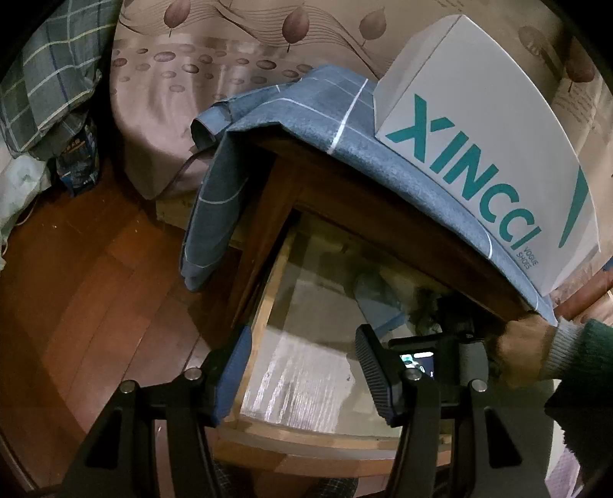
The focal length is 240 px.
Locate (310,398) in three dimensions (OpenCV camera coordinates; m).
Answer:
(0.009, 0.160, 0.247)

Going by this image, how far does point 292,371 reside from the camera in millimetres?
257

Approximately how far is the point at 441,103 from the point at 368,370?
0.154 m

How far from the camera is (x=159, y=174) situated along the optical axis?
0.427 metres

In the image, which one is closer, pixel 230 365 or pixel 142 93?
pixel 230 365

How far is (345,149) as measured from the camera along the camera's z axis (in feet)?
0.334

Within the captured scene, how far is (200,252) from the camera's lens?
23.5cm

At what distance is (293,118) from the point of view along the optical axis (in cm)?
9.8

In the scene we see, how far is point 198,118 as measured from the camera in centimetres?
33.5

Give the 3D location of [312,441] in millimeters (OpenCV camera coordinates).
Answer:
(9, 152, 160)

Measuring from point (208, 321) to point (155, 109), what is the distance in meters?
0.496

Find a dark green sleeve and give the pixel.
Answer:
(590, 364)

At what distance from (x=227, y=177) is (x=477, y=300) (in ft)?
1.004

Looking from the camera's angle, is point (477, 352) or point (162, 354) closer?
point (477, 352)

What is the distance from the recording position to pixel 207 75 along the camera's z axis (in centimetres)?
33.2

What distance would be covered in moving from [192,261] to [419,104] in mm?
265

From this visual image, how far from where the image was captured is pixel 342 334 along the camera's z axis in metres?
0.309

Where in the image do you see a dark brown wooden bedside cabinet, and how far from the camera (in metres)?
[284, 184], 0.182 metres

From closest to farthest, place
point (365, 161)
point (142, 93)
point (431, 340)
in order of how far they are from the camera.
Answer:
point (365, 161)
point (431, 340)
point (142, 93)
